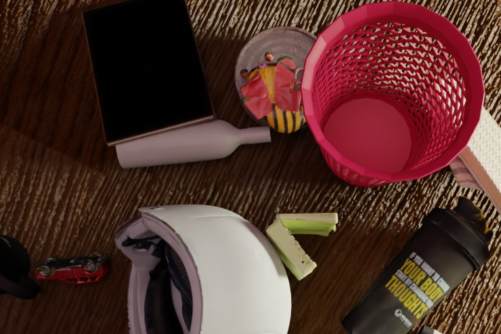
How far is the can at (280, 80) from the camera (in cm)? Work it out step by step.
Endpoints: (281, 26), (281, 133)
Actual size ≈ 14.1 cm
Size in pixels = 133 - 26 = 107 px
Focal length ≈ 620 px
Depth = focal length · actual size / size in pixels = 620 · 14.1 / 107 = 81.7 cm
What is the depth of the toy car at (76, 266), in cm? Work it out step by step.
Endpoints: (33, 272), (109, 264)
Actual size ≈ 9.8 cm
Size in pixels = √((109 - 33)² + (272 - 264)²) = 76 px
Depth = focal length · actual size / size in pixels = 620 · 9.8 / 76 = 79.9 cm
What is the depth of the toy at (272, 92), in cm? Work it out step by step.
Endpoints: (272, 54), (272, 129)
Actual size ≈ 9.4 cm
Size in pixels = 129 - 54 = 75 px
Depth = focal length · actual size / size in pixels = 620 · 9.4 / 75 = 77.7 cm
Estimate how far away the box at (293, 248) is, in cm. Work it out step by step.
Endpoints: (265, 230), (335, 230)
Actual size ≈ 8.3 cm
Size in pixels = 335 - 265 = 70 px
Depth = focal length · actual size / size in pixels = 620 · 8.3 / 70 = 73.5 cm
